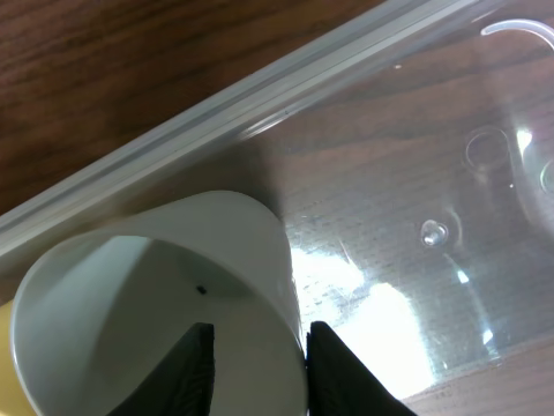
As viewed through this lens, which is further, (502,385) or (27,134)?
(502,385)

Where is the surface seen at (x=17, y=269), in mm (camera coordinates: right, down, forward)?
(-126, 30, 173)

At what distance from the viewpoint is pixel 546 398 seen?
0.21 m

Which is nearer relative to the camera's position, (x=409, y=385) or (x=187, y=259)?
(x=187, y=259)

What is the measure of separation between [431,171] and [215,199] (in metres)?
0.10

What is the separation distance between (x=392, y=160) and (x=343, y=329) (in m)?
0.09

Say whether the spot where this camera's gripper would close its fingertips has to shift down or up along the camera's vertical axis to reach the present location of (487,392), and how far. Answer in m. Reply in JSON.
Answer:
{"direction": "down", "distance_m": 0.063}

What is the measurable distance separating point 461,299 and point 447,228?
3.9 cm

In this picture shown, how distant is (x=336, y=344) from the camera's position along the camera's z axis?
81 mm

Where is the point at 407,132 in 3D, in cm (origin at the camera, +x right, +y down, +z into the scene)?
(5.6, -3.2, 16.5)

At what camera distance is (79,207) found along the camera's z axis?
0.17 m

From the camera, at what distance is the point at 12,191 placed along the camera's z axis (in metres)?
0.16

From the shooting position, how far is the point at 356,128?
0.537ft

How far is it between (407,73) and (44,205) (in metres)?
0.17

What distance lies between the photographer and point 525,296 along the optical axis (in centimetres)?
19.0

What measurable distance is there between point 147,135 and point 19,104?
0.06 m

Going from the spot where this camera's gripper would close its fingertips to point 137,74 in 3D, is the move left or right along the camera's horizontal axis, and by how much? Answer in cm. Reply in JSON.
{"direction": "left", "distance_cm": 5.1}

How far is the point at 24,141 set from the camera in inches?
6.20

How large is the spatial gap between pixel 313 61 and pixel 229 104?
3.9 cm

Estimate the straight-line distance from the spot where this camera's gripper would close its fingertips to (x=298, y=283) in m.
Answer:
0.09

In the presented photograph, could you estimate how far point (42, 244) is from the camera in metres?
0.17

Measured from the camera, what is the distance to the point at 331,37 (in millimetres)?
154

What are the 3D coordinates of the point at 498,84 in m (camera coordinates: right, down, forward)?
(0.092, -0.051, 0.162)

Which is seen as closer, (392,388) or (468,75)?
(468,75)

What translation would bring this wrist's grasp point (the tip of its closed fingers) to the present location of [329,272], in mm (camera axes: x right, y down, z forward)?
(32, -4, 87)
